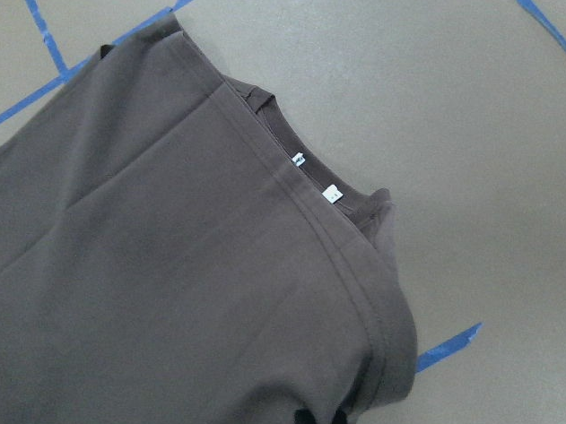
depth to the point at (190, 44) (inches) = 15
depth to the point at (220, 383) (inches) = 12
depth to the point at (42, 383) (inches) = 14
